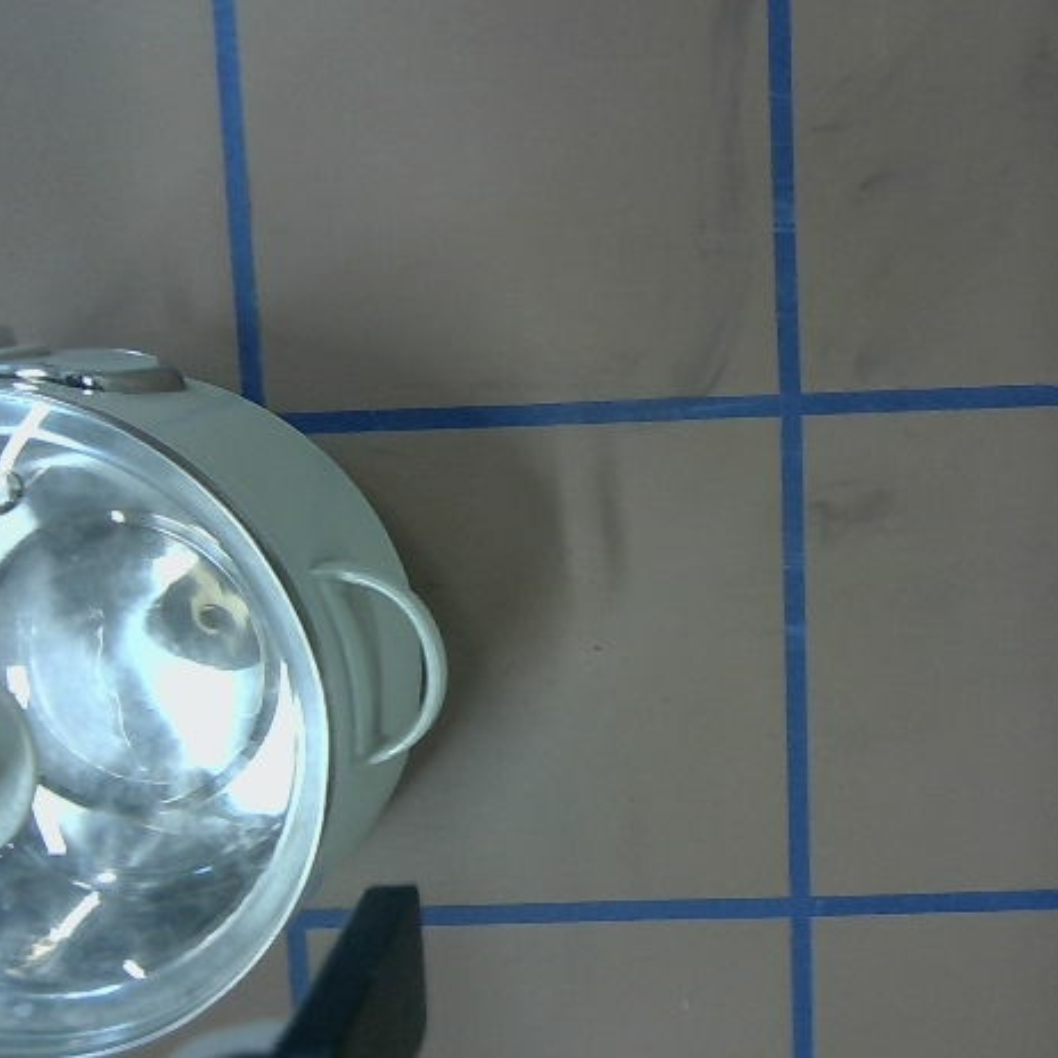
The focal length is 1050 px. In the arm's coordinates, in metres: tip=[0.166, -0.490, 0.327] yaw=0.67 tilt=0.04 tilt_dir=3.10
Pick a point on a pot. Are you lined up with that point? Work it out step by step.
Pot: pixel (178, 687)
Spot straight below the gripper: (707, 588)
Error right in the picture ≈ -0.220 m
Error up in the picture ≈ -0.031 m
Picture right, in the arm's axes = (cos(yaw), sin(yaw)) = (cos(0.67), sin(0.67)) = (0.784, 0.621)
Picture up, in the arm's axes = (-sin(yaw), cos(yaw)) = (-0.621, 0.784)
Move = error right * picture right + error up * picture up = -0.220 * (0.784, 0.621) + (-0.031) * (-0.621, 0.784) = (-0.153, -0.161) m
Goal = tip + move = (0.166, -0.490) + (-0.153, -0.161) = (0.013, -0.651) m
Length of the move = sqrt((-0.153)^2 + (-0.161)^2) = 0.222 m
Lined up (within 0.02 m)? 0.222 >= 0.02, so no
